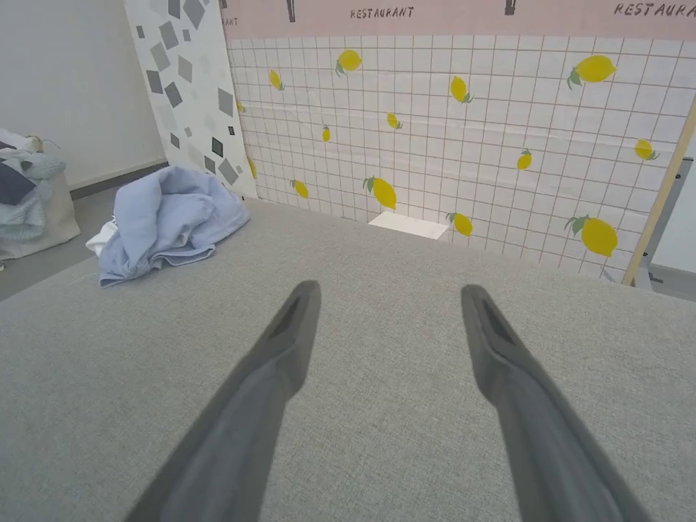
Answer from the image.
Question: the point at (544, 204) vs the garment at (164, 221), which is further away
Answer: the point at (544, 204)

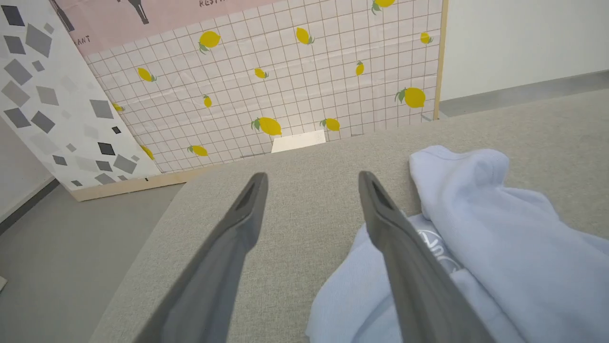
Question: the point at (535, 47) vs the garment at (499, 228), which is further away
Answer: the point at (535, 47)

